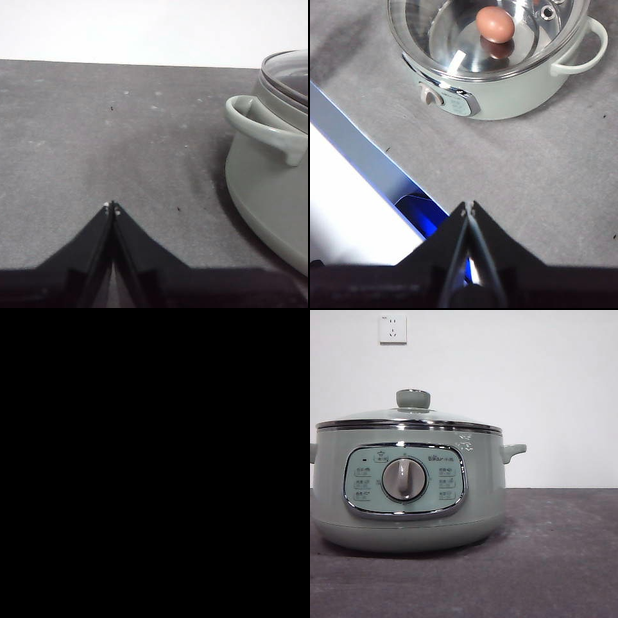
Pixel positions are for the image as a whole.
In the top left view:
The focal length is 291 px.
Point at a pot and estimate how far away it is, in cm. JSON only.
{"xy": [267, 186], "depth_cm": 23.2}
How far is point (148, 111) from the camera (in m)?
0.507
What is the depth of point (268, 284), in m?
0.053
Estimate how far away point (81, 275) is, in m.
0.069
